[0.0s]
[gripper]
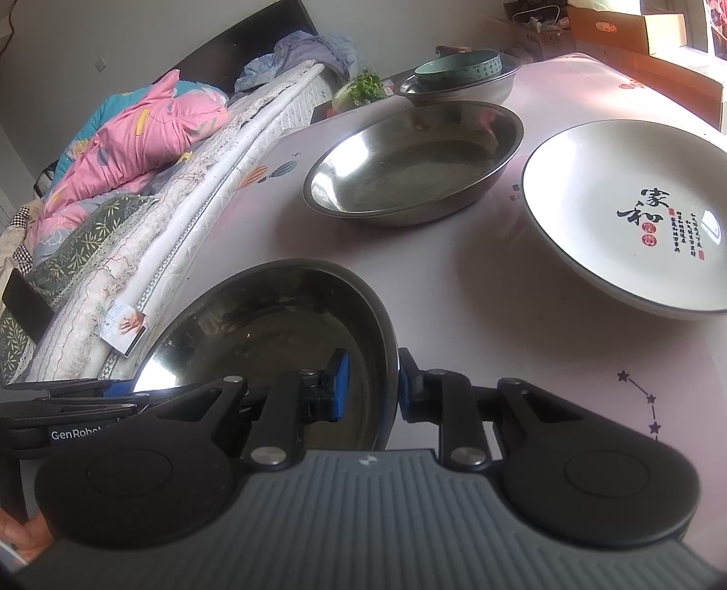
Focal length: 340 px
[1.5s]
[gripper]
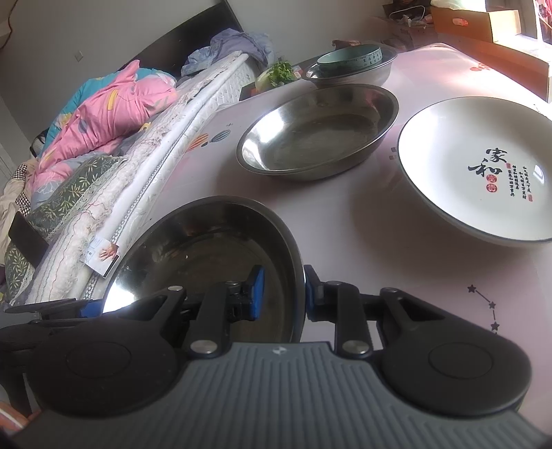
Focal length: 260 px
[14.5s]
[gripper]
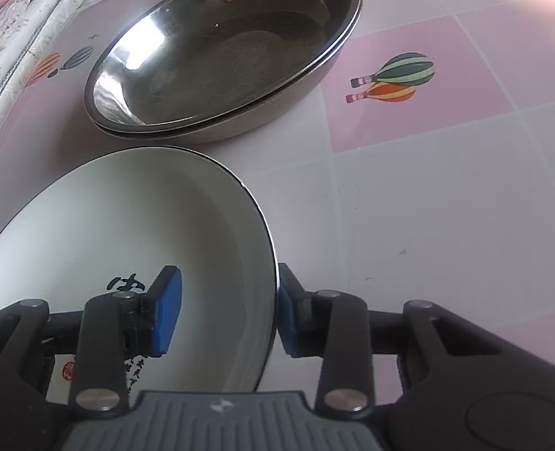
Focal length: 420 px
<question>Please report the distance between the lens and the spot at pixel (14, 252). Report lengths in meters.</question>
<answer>0.183</answer>
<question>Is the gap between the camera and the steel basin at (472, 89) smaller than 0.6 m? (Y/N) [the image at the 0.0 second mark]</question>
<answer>Y</answer>
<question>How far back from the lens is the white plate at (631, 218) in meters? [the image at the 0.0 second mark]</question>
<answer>0.161</answer>
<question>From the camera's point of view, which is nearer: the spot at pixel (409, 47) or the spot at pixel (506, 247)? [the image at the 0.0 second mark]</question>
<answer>spot at pixel (506, 247)</answer>
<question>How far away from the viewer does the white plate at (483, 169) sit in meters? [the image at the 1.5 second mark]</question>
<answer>0.166</answer>
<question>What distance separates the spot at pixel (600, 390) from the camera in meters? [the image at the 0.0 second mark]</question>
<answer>0.119</answer>
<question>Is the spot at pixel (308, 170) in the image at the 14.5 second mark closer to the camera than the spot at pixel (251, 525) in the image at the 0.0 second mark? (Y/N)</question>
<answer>N</answer>
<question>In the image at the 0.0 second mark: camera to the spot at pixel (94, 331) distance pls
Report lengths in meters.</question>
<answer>0.301</answer>
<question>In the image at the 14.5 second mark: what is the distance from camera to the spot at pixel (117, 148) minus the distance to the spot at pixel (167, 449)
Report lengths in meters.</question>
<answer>0.224</answer>
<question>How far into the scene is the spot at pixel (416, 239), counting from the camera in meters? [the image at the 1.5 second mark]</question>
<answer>0.165</answer>
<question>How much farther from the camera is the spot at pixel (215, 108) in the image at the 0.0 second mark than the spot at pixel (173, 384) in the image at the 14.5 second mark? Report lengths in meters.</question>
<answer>0.699</answer>
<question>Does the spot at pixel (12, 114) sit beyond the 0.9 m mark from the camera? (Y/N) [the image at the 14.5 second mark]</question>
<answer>N</answer>
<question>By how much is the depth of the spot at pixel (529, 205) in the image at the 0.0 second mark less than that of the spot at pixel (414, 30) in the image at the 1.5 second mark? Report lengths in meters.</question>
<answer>0.934</answer>
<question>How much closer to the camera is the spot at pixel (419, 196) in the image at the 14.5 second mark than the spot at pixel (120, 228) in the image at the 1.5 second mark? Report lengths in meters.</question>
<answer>0.253</answer>
